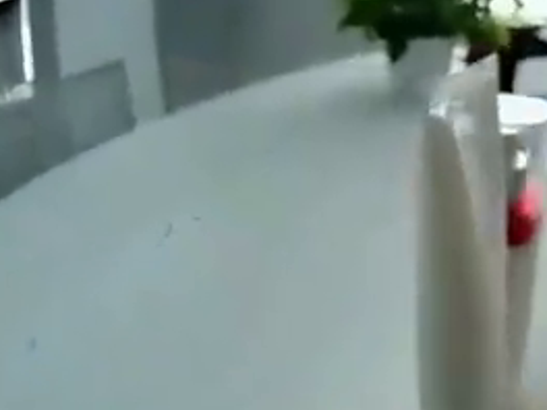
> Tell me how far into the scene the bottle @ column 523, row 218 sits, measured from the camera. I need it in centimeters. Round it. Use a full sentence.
Looking through the camera, the bottle @ column 523, row 218 is about 14 centimeters away.
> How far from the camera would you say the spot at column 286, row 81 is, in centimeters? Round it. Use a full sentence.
In camera coordinates, the spot at column 286, row 81 has a depth of 121 centimeters.
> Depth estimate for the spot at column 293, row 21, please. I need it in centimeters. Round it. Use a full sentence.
Along the camera's viewing axis, the spot at column 293, row 21 is 255 centimeters out.
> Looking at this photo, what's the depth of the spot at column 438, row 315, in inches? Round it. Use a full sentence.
In camera coordinates, the spot at column 438, row 315 has a depth of 4 inches.
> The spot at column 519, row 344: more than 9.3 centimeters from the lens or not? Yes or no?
yes
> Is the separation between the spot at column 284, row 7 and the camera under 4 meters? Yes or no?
yes
